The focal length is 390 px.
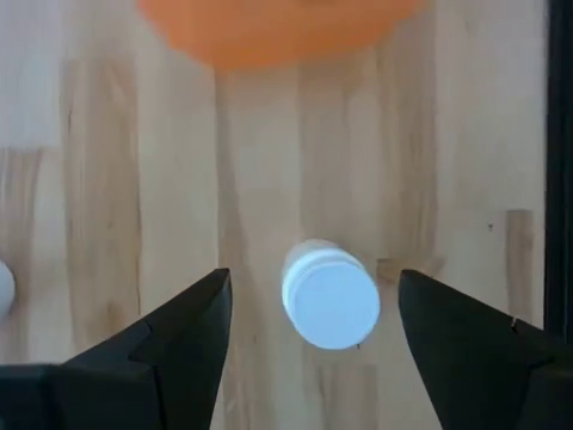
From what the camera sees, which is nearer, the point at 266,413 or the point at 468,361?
the point at 468,361

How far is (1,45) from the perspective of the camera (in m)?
0.220

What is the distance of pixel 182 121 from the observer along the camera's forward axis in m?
0.228

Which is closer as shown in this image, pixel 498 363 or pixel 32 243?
pixel 498 363

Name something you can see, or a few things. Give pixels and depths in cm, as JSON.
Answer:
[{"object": "upright bottle", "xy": [332, 300], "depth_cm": 16.5}]

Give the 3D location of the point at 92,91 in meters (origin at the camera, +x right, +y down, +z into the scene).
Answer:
(-0.114, -0.073, 0.225)

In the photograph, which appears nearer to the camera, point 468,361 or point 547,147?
point 468,361

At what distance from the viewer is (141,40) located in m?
0.223

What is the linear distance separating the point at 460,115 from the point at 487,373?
19.9 cm

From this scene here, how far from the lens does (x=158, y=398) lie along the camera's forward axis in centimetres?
5.7

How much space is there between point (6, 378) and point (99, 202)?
8.54 inches

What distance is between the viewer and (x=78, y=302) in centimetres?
23.7

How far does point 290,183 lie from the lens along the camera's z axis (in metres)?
0.234

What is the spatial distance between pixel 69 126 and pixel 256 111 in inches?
4.35

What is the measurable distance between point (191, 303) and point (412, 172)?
7.42 inches

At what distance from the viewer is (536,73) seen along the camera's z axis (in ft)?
0.761

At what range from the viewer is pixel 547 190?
0.238 m

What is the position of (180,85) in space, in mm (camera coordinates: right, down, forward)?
(-62, -76, 226)
